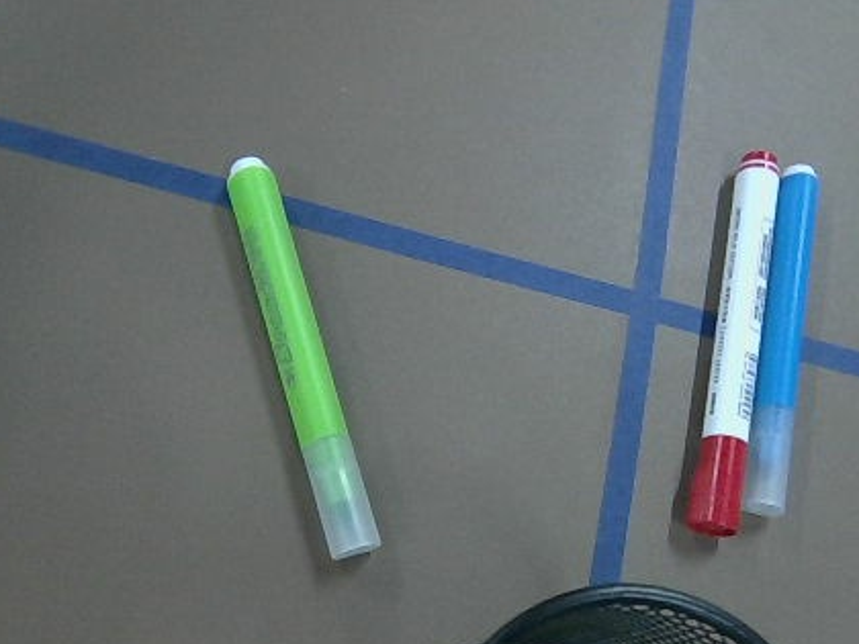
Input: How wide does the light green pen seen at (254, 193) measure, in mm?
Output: About 15 millimeters.
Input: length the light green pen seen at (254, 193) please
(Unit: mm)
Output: About 132 millimeters.
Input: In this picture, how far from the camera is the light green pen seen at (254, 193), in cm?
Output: About 30.0 centimeters.
